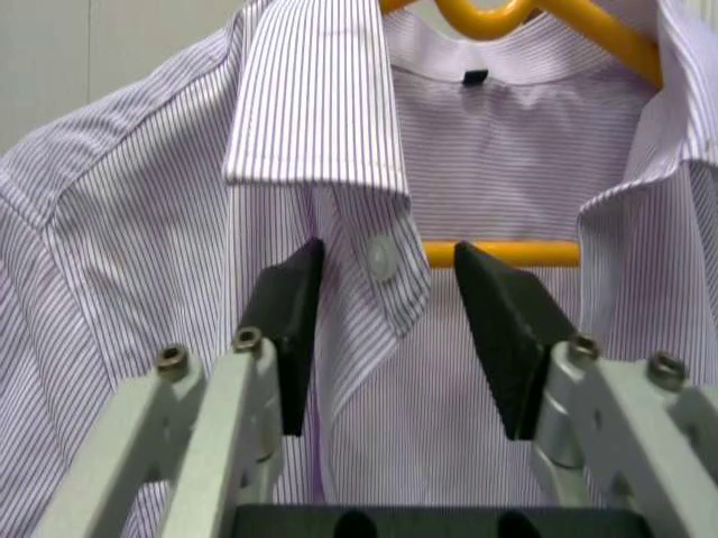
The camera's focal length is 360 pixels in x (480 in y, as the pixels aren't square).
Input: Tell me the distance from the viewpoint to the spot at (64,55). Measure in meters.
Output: 0.424 m
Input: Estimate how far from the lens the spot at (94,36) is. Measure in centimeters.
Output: 43.8 cm
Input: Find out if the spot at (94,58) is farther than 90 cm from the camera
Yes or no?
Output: no
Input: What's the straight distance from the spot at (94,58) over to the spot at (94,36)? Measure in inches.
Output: 0.8 in
